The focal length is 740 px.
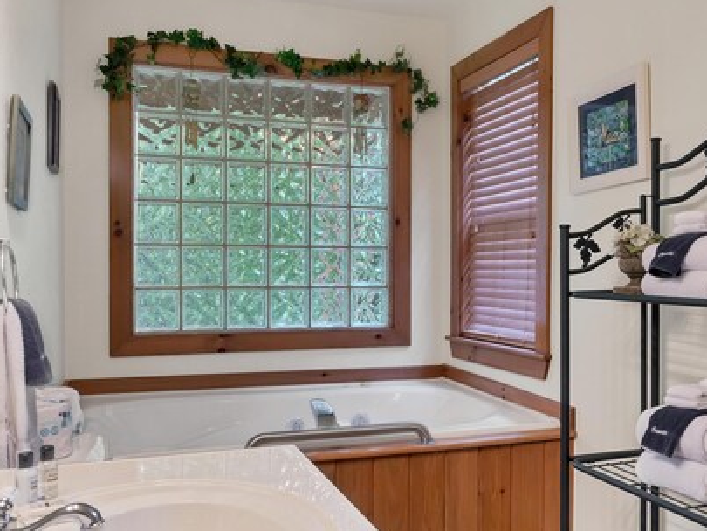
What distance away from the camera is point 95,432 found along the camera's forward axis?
10.7 feet

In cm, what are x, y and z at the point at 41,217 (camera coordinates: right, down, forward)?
(-112, -17, 283)

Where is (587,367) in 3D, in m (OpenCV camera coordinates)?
(0.87, 0.38, 2.67)

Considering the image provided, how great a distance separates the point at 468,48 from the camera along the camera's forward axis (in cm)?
374

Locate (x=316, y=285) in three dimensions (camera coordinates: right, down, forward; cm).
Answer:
(-18, 11, 388)

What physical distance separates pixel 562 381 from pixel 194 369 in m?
2.06

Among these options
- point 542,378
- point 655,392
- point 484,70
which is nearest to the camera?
point 655,392

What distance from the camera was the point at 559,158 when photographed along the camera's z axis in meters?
2.92

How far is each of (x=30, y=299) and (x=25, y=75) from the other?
70 centimetres

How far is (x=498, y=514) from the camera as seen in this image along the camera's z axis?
2.67 m

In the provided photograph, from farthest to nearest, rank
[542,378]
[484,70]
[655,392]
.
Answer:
[484,70] > [542,378] > [655,392]

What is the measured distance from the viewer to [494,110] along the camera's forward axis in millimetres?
3483

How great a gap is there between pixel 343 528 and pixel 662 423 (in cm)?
103

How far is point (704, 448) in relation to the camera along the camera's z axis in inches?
65.4

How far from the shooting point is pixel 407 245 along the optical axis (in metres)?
3.97

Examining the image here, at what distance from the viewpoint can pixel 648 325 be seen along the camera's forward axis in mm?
2314

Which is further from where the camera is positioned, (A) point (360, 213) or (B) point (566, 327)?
(A) point (360, 213)

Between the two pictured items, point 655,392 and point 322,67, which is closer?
point 655,392

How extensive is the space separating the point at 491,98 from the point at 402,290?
110 centimetres

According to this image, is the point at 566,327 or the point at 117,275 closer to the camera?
the point at 566,327

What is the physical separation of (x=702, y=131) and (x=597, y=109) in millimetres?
542

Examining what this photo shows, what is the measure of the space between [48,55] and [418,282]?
6.55 ft

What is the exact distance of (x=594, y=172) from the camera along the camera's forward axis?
2622 millimetres
